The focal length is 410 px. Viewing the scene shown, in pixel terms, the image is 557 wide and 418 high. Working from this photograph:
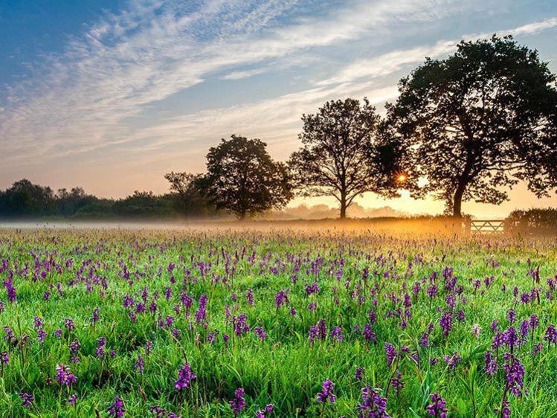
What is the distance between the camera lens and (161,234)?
60.2 ft

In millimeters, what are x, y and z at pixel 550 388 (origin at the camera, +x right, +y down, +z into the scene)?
(2074, 1372, 3174)

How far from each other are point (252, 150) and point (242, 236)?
5139 cm

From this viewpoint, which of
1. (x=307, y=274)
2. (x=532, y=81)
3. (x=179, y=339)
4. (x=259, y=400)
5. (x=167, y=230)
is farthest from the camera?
(x=532, y=81)

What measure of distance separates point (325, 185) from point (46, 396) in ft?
179

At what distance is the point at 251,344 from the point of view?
377cm

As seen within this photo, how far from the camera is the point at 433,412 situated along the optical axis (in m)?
2.03

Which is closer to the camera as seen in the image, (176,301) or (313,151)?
(176,301)

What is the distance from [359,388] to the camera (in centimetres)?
297

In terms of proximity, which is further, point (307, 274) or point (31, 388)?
point (307, 274)

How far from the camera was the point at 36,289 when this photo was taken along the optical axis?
240 inches

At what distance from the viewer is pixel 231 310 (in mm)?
4904

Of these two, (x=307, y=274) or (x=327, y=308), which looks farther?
(x=307, y=274)

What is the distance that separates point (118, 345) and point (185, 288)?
7.56 feet

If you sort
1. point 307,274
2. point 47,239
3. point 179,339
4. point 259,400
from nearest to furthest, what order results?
point 259,400 → point 179,339 → point 307,274 → point 47,239

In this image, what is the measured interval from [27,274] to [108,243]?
21.7 ft

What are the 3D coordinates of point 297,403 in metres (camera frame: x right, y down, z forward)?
(0.13, 1.37, 2.86)

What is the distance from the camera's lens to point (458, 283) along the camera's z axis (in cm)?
671

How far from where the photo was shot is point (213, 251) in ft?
35.9

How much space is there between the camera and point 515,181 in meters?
38.9

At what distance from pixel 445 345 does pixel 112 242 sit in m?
12.4

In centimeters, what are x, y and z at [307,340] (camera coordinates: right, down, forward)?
(27, 123, 379)

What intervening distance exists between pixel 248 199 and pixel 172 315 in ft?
200
